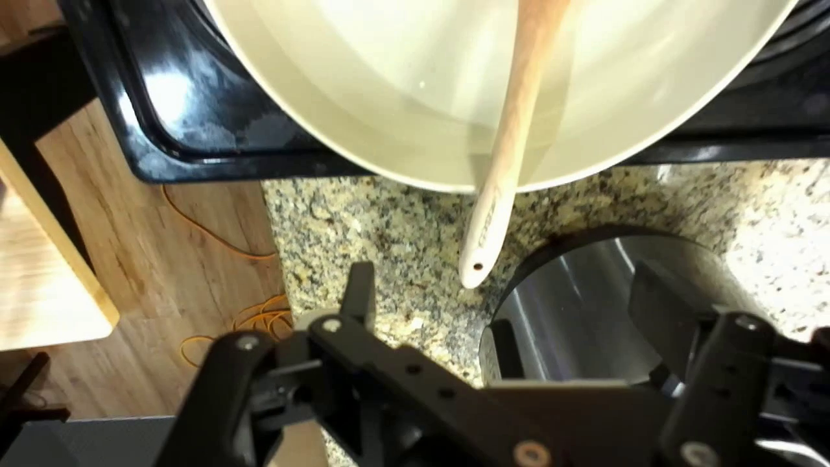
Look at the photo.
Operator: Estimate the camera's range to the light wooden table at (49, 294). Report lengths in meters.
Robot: approx. 0.433 meters
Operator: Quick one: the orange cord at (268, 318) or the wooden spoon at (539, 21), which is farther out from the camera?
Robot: the orange cord
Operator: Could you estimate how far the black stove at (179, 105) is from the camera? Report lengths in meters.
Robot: approx. 0.314 meters
